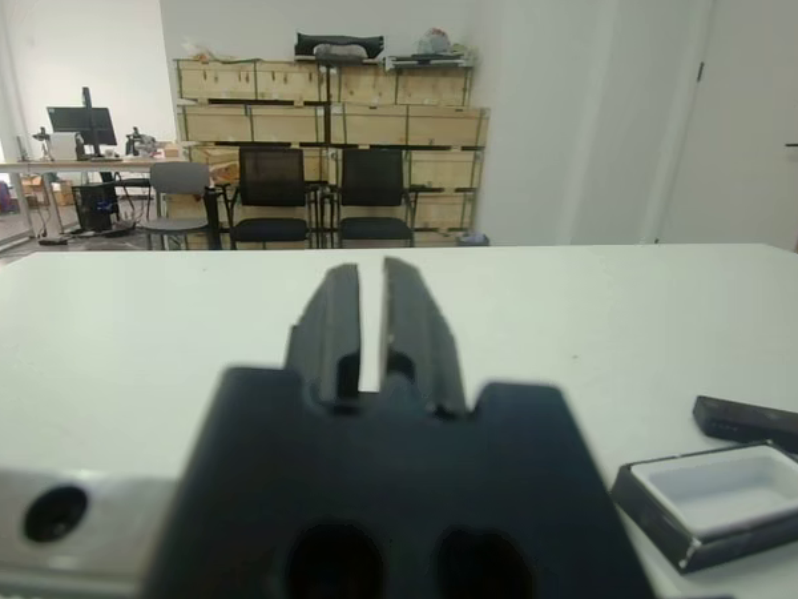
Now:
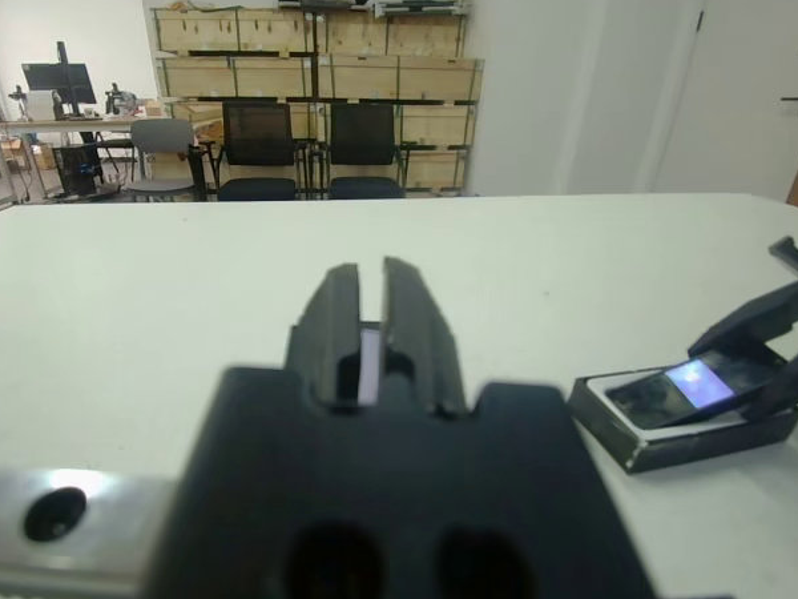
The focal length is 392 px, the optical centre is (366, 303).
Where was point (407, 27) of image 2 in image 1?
[416, 78]
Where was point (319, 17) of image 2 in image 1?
[333, 70]
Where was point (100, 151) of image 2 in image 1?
[118, 189]
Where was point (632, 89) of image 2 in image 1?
[635, 137]
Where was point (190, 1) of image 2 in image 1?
[212, 54]
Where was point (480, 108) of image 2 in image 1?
[487, 153]
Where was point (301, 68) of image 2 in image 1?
[314, 116]
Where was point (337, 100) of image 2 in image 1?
[348, 146]
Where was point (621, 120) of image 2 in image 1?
[625, 166]
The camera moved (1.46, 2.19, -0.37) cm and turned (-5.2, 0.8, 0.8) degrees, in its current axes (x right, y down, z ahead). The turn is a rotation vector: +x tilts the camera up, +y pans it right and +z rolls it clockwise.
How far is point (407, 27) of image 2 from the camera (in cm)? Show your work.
Same point in image 1: (416, 78)
Lens distortion: small
With the camera's turn undone = (416, 78) rotated by (5.2, -0.8, -0.8) degrees = (410, 28)
Disparity in x = 410 - 407 = 3 px, too small to triangulate
Estimated depth ≈ 283.9 cm
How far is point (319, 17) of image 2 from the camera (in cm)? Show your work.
Same point in image 1: (333, 70)
Lens distortion: small
With the camera's turn undone = (333, 70) rotated by (5.2, -0.8, -0.8) degrees = (322, 19)
Disparity in x = 322 - 319 = 3 px, too small to triangulate
Estimated depth ≈ 274.1 cm
